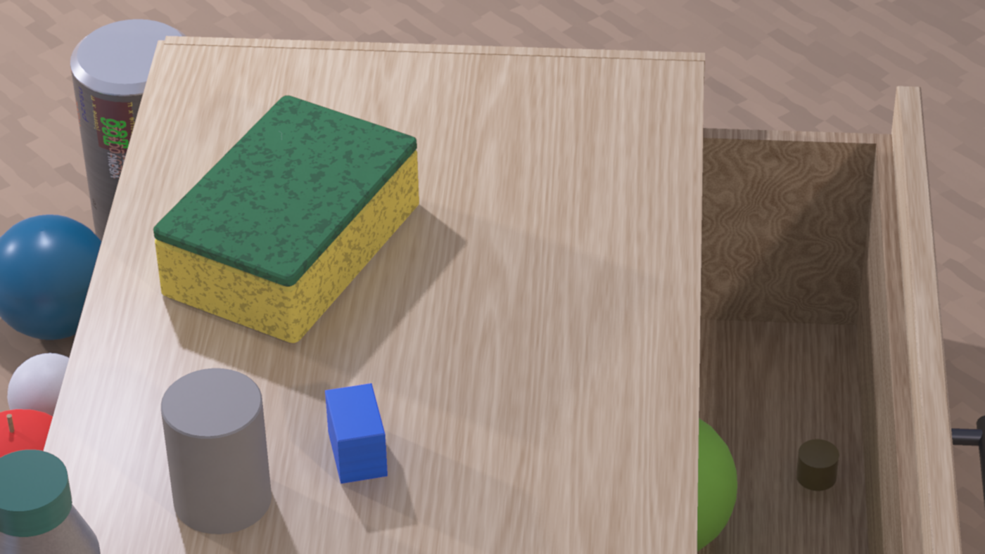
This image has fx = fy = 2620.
the cylinder located at 217,450 measured width: 4.0 cm
breadth of the block located at 356,433: 2.2 cm
the sponge located at 288,218 real width: 8.1 cm
nearer item, the ball located at 46,275 vs the block located at 356,433: the block
the cylinder located at 217,450 overall length: 6.8 cm
the block located at 356,433 measured length: 3.9 cm
the sponge located at 288,218 tip-to-tip length: 11.9 cm
